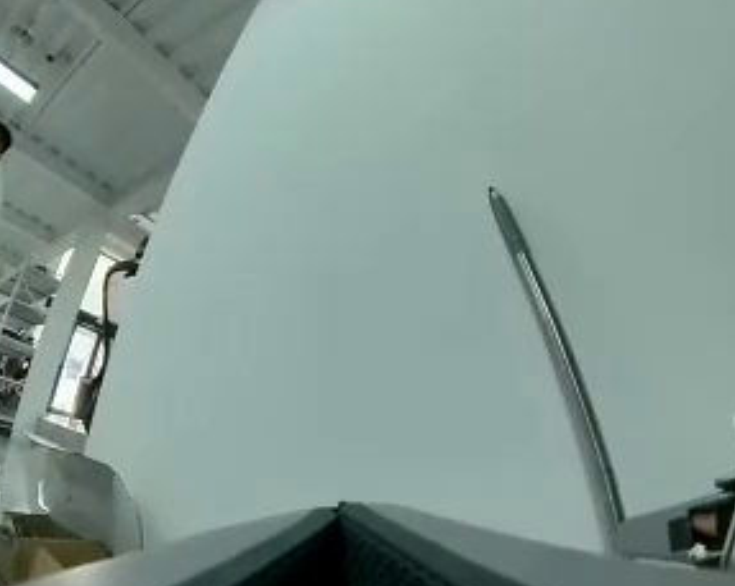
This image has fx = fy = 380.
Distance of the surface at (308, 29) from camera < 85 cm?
no
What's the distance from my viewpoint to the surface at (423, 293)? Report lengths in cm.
About 48 cm.
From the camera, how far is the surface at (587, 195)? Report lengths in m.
Roughly 0.43 m.
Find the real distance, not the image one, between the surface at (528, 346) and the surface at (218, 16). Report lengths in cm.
Estimated: 299 cm.
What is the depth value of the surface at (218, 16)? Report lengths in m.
Maybe 2.28 m.
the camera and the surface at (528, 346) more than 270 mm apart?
yes
